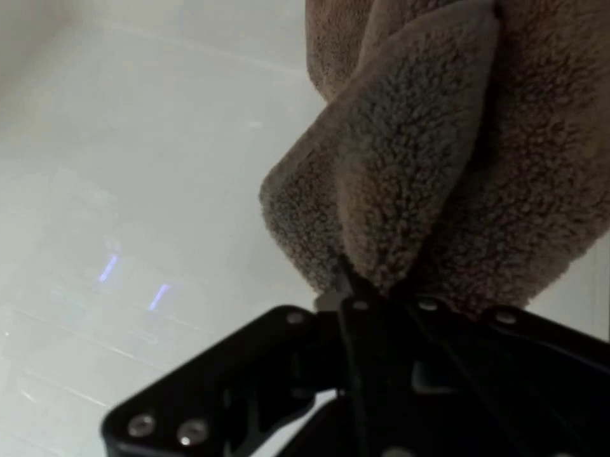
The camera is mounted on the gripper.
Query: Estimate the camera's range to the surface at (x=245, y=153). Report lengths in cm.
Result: Roughly 135.2 cm.
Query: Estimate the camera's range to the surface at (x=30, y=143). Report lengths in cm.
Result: Roughly 136.2 cm.
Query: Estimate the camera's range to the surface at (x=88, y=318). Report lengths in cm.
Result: Roughly 110.9 cm.
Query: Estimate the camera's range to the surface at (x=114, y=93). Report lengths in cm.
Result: Roughly 146.0 cm.
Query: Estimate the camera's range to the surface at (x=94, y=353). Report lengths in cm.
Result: Roughly 106.8 cm.
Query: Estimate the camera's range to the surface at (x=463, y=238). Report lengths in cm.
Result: Roughly 15.3 cm.
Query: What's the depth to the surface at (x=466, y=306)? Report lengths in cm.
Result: Roughly 15.3 cm.
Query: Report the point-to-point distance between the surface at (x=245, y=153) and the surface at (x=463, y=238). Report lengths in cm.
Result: Roughly 124.0 cm.
